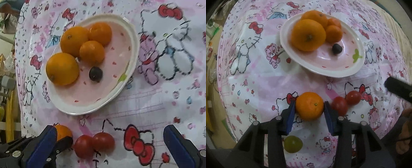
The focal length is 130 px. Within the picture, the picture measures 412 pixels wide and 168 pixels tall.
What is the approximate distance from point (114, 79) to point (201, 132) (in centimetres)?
14.4

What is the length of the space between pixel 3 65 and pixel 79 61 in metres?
2.013

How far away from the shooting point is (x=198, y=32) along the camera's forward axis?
0.448ft

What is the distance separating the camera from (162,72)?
158mm

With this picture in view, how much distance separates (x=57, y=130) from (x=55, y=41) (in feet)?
0.702

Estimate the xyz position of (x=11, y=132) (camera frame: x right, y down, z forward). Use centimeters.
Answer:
(-101.0, 50.4, 108.3)

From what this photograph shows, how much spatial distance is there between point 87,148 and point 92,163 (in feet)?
0.098

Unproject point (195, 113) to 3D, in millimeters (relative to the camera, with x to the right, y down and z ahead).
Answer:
(108, 34, 121)

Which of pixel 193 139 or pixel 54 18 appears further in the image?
pixel 54 18

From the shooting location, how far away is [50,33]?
32.7 cm

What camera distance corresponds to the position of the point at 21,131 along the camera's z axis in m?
0.282

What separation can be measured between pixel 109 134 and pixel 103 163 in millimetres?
48

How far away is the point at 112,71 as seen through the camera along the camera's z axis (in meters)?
0.210

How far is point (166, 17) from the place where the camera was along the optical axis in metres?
0.171

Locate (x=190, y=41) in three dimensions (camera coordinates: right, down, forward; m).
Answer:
(0.119, -0.060, 0.143)

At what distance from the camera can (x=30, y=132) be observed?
0.852ft

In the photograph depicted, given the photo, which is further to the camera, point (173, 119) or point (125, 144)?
point (125, 144)

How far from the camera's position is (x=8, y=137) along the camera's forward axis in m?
1.074

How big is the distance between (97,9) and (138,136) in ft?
0.871

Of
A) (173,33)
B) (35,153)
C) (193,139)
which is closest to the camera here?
(35,153)

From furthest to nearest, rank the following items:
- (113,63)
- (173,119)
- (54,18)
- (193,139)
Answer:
(54,18), (113,63), (173,119), (193,139)

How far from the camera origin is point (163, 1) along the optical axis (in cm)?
17.9
